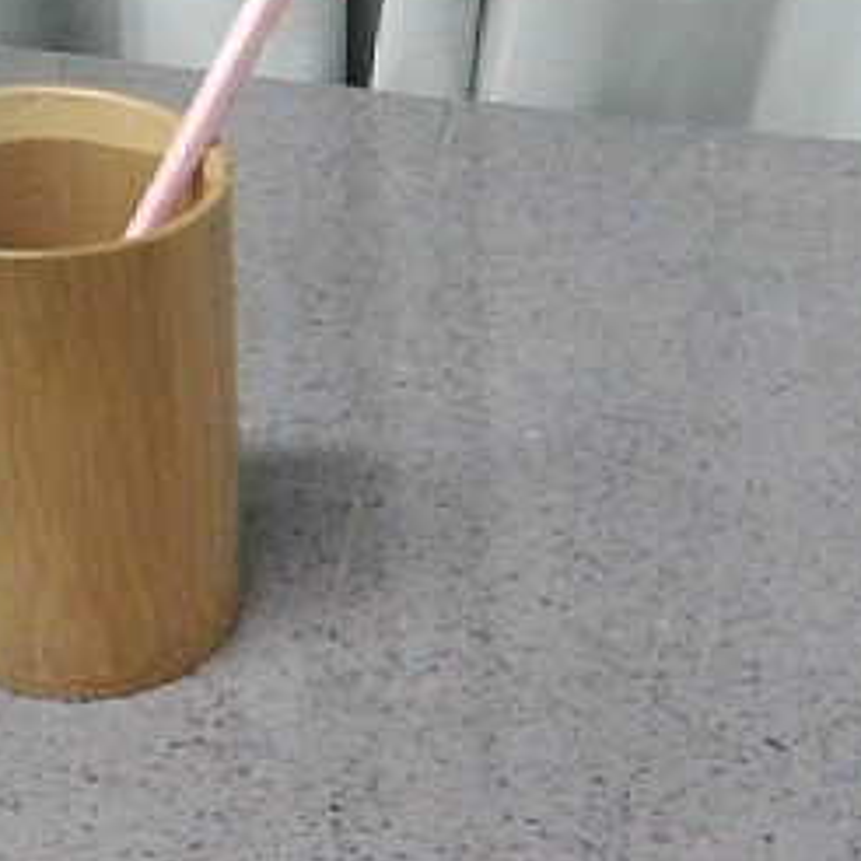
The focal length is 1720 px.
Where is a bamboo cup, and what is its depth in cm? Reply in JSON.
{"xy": [54, 351], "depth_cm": 36.5}
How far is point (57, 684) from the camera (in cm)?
43.3
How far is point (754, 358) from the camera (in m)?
0.585
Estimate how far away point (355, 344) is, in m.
0.572
